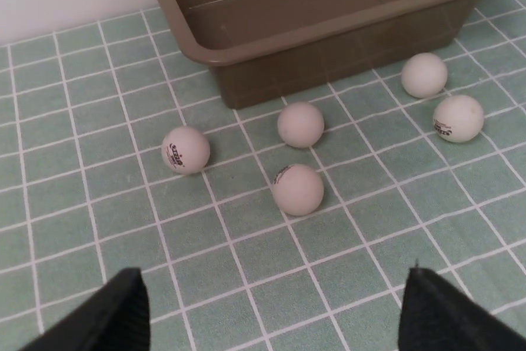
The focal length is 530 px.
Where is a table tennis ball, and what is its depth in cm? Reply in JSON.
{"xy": [298, 184], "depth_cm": 39.5}
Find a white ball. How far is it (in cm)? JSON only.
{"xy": [458, 114], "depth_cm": 43.3}
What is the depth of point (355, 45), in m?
0.47
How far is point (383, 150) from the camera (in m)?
0.46
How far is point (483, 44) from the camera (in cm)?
53.7
